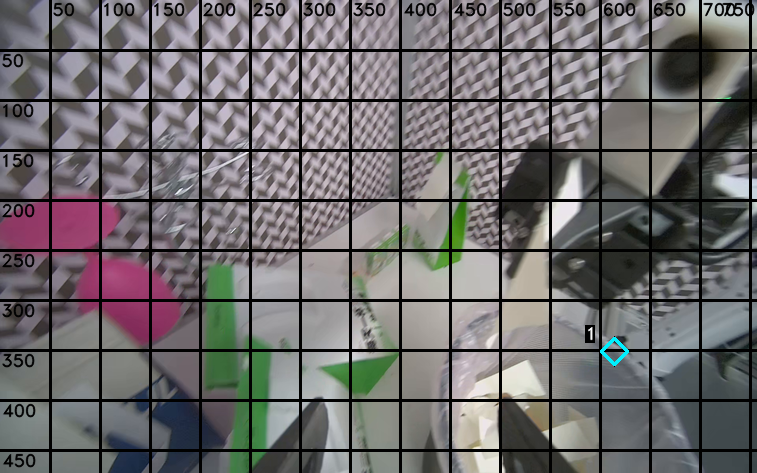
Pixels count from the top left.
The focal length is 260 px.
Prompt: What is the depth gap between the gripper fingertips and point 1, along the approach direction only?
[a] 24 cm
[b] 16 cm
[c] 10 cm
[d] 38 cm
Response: [b] 16 cm

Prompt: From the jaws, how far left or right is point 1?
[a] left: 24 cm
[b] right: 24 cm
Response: [b] right: 24 cm

